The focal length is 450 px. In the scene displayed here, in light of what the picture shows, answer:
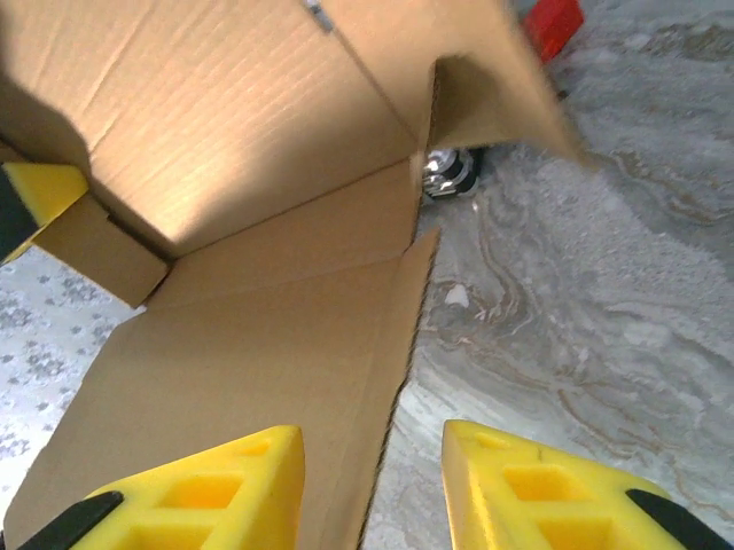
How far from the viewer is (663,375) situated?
0.831 ft

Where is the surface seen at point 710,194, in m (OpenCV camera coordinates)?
(0.208, -0.049, 0.269)

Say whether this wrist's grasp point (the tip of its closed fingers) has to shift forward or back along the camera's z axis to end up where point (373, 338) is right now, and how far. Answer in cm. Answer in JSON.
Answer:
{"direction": "forward", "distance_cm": 4.1}

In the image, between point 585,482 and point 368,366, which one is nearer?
point 585,482

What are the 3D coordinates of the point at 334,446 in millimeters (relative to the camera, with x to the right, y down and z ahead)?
(-9, 47, 123)

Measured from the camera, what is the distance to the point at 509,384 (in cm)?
30.7

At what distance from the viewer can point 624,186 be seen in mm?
304

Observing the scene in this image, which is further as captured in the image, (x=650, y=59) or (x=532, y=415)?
(x=650, y=59)

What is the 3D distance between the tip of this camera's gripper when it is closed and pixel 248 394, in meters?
0.08

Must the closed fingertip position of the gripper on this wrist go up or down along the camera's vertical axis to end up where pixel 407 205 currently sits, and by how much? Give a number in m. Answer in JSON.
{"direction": "up", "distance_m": 0.059}

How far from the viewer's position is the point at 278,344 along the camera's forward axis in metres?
0.17

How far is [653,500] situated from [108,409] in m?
0.25

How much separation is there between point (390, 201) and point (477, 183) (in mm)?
230

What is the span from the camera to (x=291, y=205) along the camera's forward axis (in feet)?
0.68

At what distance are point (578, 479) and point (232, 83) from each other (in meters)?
0.17

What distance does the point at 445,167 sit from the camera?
340 mm

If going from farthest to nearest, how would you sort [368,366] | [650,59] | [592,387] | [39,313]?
[39,313]
[650,59]
[592,387]
[368,366]

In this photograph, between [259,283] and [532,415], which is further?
[532,415]

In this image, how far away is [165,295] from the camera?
27.2 cm

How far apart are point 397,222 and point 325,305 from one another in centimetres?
3.9

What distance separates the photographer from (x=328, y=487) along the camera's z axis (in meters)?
0.12

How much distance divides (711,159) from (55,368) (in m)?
0.79

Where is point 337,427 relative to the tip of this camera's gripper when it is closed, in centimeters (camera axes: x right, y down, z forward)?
(-1.0, 0.7, 3.2)

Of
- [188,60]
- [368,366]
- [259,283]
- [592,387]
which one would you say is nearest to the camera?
[368,366]

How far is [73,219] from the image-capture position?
0.840 ft

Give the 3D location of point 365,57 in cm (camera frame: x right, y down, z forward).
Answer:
(-0.1, -6.6, 13.4)

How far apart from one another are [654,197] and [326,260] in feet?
0.78
